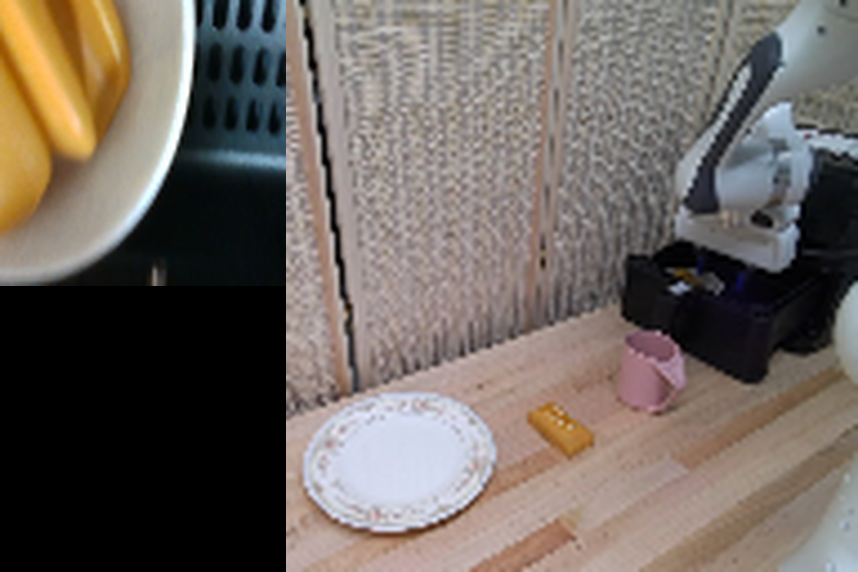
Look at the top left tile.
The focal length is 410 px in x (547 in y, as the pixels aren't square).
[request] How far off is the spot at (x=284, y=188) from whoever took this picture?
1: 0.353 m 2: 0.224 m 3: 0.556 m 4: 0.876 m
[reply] 2
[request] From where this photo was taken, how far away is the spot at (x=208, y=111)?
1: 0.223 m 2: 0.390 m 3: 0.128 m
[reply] 1
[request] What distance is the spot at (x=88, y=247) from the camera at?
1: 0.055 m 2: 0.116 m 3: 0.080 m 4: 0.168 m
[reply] 4
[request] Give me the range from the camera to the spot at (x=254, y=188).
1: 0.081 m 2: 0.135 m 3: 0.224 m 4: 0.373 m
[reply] 3
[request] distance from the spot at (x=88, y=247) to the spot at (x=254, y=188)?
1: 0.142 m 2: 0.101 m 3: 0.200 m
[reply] 2
